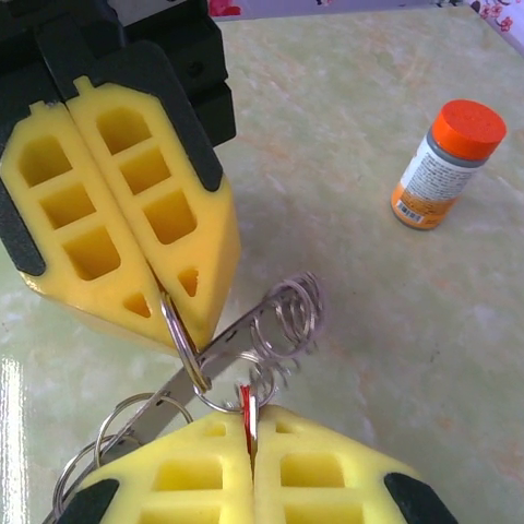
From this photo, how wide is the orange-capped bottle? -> 0.047 m.
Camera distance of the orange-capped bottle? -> 0.318 m.
